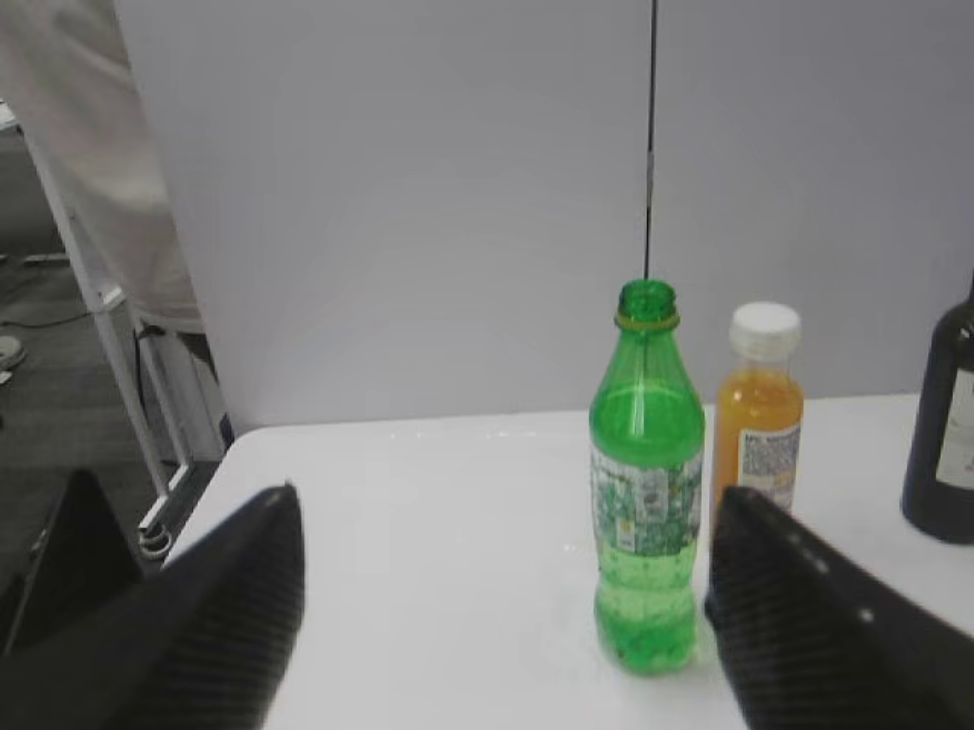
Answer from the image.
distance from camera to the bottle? 38.4 centimetres
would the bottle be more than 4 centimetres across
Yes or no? yes
